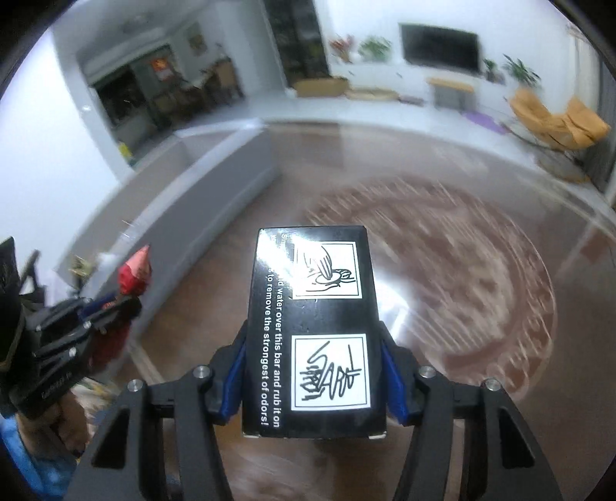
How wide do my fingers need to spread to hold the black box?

5.7 centimeters

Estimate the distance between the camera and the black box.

9.6 centimeters

